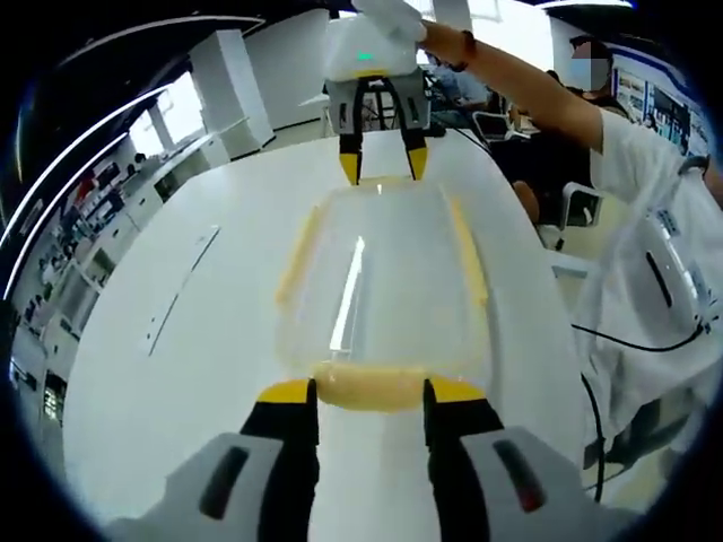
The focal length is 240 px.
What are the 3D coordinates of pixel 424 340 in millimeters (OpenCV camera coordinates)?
(51, 63, 204)

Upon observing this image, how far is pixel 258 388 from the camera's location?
0.668 ft

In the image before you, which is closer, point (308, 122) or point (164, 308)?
point (164, 308)

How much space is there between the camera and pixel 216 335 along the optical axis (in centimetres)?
25.4

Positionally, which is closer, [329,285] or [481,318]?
[481,318]

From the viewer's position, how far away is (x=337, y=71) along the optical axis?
0.137 m

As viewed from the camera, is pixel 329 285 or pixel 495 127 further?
pixel 495 127

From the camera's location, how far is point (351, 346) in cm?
21.8

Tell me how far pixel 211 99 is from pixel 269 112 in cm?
126.7

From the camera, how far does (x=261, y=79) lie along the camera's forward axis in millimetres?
3074

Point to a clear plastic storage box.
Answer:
(380,282)

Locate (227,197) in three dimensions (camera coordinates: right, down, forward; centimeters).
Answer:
(-37.2, -19.4, 53.4)

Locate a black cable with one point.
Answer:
(647,349)

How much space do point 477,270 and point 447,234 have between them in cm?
6.8

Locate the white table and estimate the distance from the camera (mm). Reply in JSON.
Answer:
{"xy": [193, 340], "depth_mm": 253}

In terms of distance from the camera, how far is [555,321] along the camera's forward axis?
0.627 feet

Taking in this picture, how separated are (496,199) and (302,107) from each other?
4715mm

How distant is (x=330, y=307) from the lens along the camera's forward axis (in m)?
0.256

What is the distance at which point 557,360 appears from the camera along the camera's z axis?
6.49 inches

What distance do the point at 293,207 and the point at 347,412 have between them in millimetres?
354
